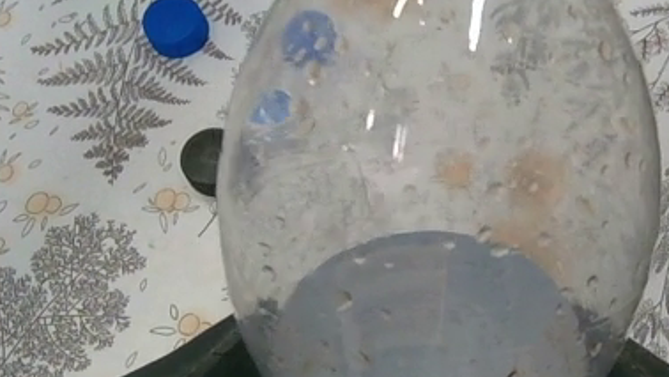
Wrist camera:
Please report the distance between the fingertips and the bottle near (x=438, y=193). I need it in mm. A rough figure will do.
78
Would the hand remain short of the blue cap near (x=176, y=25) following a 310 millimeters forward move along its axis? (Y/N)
N
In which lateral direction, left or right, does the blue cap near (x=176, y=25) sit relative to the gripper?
left
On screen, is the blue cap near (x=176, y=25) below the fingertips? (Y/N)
N
